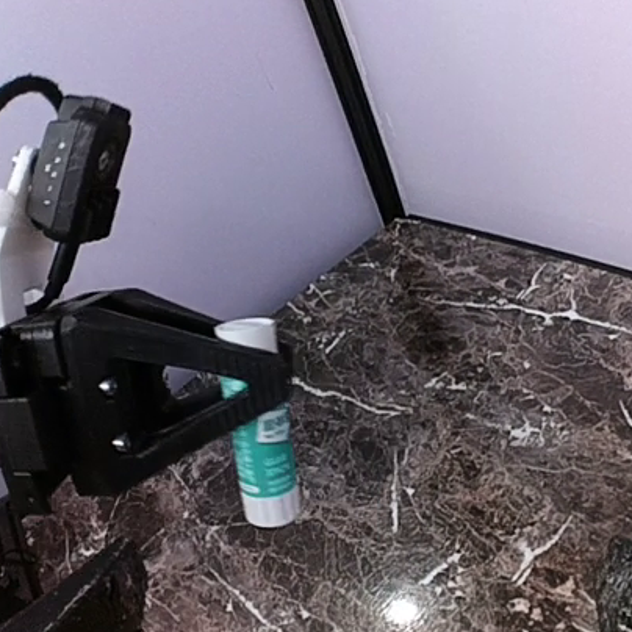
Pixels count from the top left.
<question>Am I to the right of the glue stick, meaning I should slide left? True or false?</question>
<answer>True</answer>
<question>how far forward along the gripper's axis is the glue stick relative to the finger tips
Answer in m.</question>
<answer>Approx. 0.088 meters</answer>
